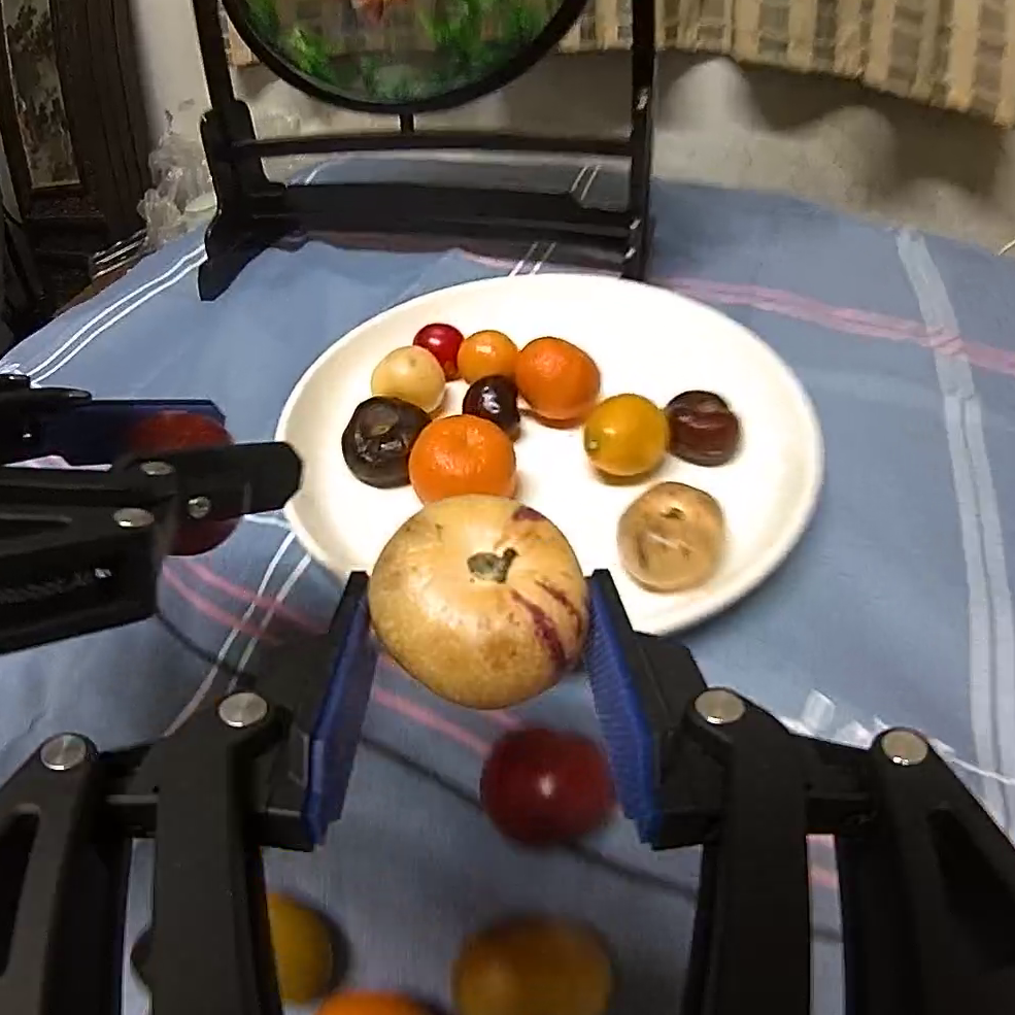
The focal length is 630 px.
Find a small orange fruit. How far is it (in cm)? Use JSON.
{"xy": [461, 455], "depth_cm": 26.1}
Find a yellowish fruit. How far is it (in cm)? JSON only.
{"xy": [300, 939], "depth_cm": 13.3}
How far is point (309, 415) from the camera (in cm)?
31.2
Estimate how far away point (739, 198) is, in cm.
51.9
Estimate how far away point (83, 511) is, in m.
0.091
